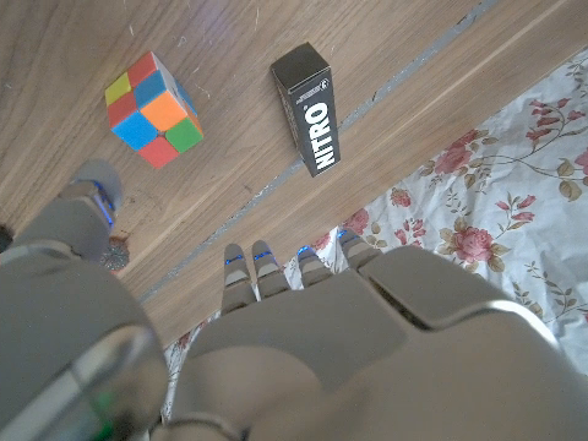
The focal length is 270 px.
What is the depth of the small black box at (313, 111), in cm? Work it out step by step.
Real span ≈ 12.9 cm
Opposite edges: (293, 49), (332, 165)
Apparent span = √((332 - 293)² + (165 - 49)²) = 122 px
Distance = focal length × real span / apparent span = 270 × 12.9 / 122 = 28.5 cm
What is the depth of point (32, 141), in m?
0.23
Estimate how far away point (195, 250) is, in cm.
45.8
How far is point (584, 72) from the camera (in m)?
0.45
